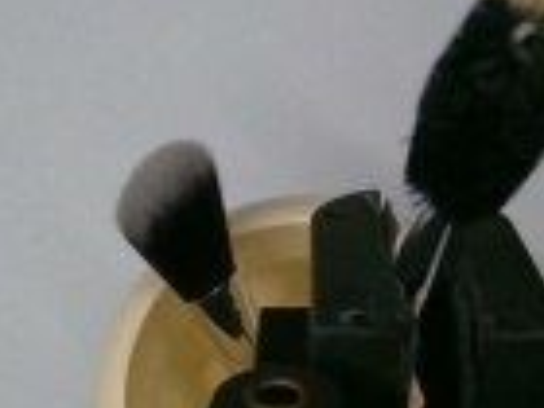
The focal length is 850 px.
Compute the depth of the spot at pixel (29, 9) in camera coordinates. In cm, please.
38.3 cm

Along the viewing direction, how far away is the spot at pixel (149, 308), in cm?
20.5 cm

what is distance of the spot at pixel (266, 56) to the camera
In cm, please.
34.8 cm

